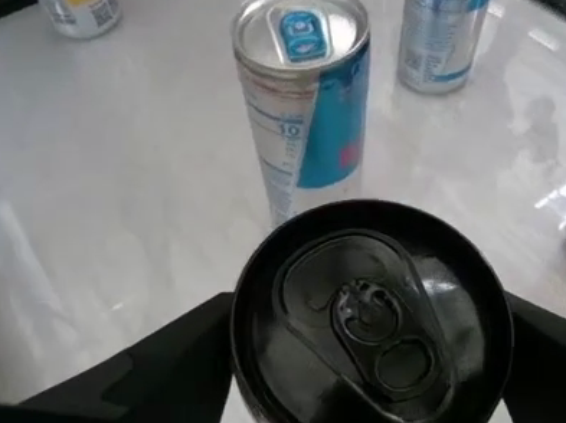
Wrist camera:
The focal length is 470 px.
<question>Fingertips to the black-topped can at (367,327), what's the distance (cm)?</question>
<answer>approx 1.8 centimeters</answer>
